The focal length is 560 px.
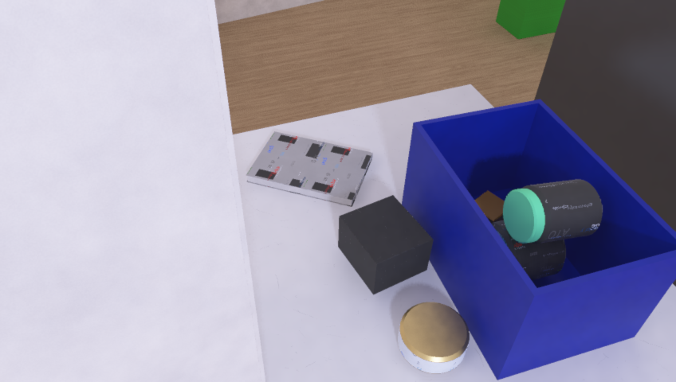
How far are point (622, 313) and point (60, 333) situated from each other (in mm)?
600

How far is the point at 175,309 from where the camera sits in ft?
1.19

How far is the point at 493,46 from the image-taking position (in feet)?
8.98

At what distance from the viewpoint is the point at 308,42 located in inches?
107.30

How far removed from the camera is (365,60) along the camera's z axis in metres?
2.61

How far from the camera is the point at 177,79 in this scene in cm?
26.2

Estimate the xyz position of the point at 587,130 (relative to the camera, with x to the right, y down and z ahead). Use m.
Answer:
(0.507, -0.122, 1.138)

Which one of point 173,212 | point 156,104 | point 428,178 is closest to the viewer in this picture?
point 156,104

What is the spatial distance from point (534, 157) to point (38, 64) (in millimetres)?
742

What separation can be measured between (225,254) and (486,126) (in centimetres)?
54.5

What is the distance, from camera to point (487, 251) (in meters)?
0.63

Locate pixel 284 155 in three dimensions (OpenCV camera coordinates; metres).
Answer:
(-0.089, -0.060, 0.946)

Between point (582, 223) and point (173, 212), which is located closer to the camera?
point (173, 212)

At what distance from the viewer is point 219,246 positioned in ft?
1.14

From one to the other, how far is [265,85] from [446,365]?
1.95m

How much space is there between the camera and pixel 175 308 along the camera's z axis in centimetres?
36.2

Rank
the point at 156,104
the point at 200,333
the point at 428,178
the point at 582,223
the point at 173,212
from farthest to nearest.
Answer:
1. the point at 428,178
2. the point at 582,223
3. the point at 200,333
4. the point at 173,212
5. the point at 156,104

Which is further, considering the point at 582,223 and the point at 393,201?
the point at 393,201

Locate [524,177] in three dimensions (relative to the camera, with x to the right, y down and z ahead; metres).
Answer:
(0.291, -0.022, 0.877)

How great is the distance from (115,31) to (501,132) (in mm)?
674

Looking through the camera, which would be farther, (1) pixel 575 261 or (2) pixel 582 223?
(1) pixel 575 261

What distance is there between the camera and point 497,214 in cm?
80.9

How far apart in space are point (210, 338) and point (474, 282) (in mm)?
378
